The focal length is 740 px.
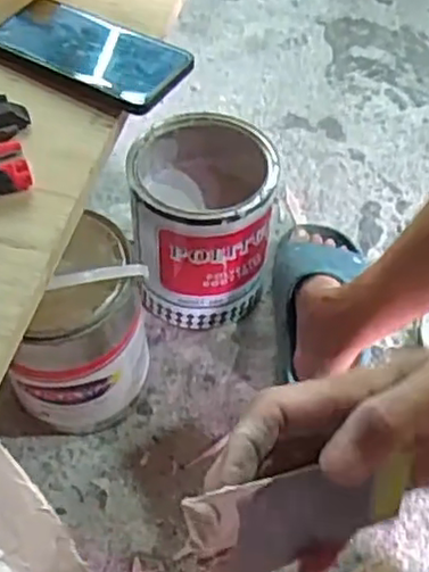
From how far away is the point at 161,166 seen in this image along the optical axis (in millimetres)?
892

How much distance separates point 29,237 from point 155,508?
0.415 metres

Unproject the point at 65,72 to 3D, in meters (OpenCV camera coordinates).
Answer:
(-0.120, -0.172, 0.579)

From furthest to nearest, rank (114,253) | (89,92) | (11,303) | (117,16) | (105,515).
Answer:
1. (105,515)
2. (114,253)
3. (117,16)
4. (89,92)
5. (11,303)

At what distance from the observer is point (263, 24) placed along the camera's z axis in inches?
50.95

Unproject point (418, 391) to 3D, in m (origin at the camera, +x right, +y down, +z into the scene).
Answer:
(0.077, 0.040, 0.294)

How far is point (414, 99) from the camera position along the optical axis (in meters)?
1.185

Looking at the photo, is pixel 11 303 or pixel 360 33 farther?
pixel 360 33

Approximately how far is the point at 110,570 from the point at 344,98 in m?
0.790

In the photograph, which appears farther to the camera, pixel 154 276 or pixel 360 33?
pixel 360 33

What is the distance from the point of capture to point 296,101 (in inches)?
45.95

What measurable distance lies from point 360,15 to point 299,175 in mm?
409

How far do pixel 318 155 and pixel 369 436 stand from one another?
0.852m

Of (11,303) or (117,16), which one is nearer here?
(11,303)

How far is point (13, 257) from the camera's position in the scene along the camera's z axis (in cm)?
46.8

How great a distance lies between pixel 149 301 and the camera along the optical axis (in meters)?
0.917

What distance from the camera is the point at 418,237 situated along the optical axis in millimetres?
662

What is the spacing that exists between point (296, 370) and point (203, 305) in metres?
0.137

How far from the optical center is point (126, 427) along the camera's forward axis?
0.833 meters

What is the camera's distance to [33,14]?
61.4cm

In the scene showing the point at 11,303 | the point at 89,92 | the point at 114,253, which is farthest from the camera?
the point at 114,253

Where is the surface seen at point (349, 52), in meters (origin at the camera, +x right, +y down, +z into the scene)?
(0.224, -0.392, 1.254)

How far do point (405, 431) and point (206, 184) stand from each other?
2.153 feet
